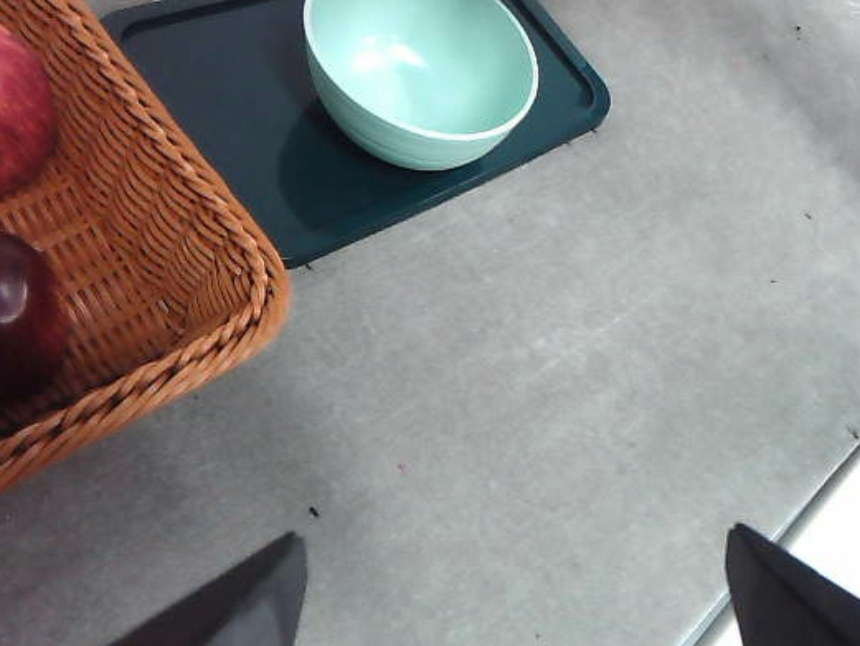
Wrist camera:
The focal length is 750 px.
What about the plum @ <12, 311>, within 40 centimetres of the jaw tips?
yes
